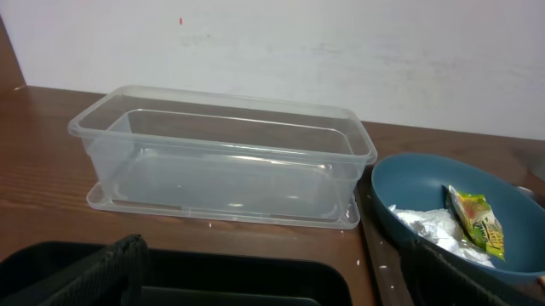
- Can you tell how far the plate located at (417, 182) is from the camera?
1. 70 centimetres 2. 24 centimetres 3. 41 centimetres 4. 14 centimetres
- 3
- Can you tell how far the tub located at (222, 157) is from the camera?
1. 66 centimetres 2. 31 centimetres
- 2
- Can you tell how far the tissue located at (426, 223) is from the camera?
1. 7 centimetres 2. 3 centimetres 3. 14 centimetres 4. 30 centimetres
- 4
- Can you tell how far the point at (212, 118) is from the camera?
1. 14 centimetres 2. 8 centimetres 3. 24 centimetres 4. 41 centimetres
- 4
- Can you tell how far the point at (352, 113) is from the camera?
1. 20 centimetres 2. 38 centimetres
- 2
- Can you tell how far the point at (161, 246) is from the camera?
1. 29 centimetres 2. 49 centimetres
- 1
